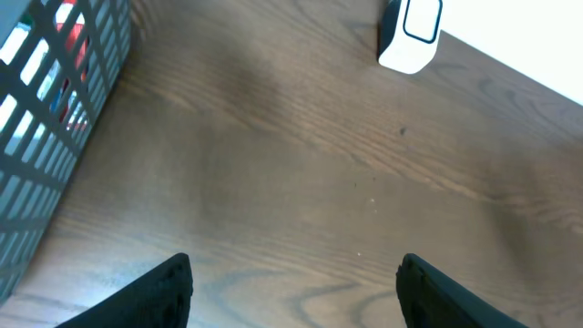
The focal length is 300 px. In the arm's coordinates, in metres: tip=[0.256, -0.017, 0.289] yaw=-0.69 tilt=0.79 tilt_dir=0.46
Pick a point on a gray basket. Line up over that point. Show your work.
Gray basket: pixel (56, 80)
Where the gripper would land: (199, 246)
Offset right in the image ≈ -0.114 m
Offset up in the image ≈ 0.105 m
Image right, in the arm's axes = (cos(yaw), sin(yaw)) = (cos(-0.69), sin(-0.69)) = (0.771, -0.637)
Image up, in the arm's axes = (-sin(yaw), cos(yaw)) = (0.637, 0.771)
Move = offset right * image right + offset up * image up = -0.114 * (0.771, -0.637) + 0.105 * (0.637, 0.771) = (-0.021, 0.154) m
Target = tip + move = (0.256, -0.017) + (-0.021, 0.154) = (0.235, 0.137) m
Length of the move = sqrt((-0.021)^2 + 0.154^2) = 0.155 m
Lined up before the move (within 0.02 m)? 0.155 >= 0.02, so no
